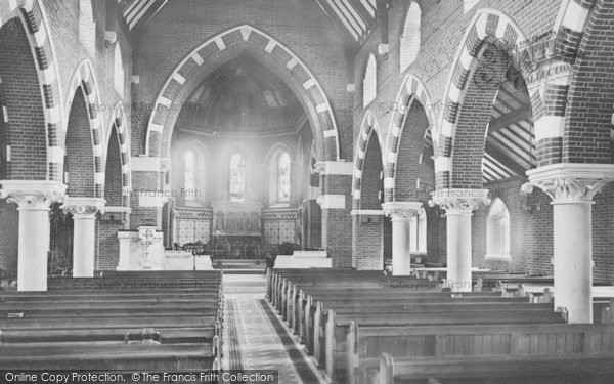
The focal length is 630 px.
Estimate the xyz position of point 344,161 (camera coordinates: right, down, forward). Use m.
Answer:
(1.40, -1.15, 23.55)

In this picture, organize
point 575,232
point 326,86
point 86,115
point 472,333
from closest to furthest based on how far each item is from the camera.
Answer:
point 472,333
point 575,232
point 86,115
point 326,86

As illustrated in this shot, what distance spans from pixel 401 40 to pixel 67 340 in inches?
538

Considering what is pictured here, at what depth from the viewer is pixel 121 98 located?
20.5m

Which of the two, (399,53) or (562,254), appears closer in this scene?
(562,254)

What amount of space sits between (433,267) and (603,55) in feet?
55.0

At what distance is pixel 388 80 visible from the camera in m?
19.1

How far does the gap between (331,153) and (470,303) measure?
48.7ft

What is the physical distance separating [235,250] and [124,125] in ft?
43.1

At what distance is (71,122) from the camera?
16828 mm

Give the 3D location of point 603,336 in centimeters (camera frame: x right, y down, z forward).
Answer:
(314, 153, 664)

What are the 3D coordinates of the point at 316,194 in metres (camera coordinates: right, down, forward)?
(0.45, 0.10, 29.23)

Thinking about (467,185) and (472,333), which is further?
(467,185)

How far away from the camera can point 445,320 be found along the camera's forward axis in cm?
786

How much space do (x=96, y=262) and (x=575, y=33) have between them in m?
16.4

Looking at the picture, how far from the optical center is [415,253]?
2891 cm

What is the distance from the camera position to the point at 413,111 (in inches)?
693

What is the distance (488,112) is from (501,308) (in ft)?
19.4

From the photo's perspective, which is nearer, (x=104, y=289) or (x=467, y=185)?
(x=104, y=289)

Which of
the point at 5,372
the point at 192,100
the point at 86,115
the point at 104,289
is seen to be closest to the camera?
the point at 5,372

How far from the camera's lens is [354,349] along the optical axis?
22.3 ft

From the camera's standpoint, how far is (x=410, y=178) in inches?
725

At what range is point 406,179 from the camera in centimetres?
1839
